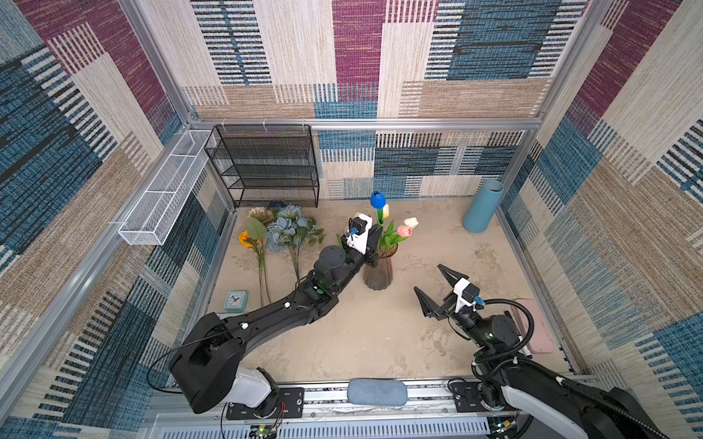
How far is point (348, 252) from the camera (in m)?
0.671
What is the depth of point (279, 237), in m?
1.023
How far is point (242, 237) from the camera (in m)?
1.058
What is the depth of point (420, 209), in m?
1.217
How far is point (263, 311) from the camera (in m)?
0.517
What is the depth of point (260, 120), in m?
0.950
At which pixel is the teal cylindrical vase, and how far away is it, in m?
(481, 214), 1.058 m
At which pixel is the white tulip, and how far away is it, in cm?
(411, 222), 83.9 cm
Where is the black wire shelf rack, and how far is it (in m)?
(256, 163), 1.123 m
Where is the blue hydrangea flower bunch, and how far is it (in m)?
(289, 227), 1.005 m
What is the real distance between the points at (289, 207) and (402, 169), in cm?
49.7
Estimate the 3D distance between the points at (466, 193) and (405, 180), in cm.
30.0
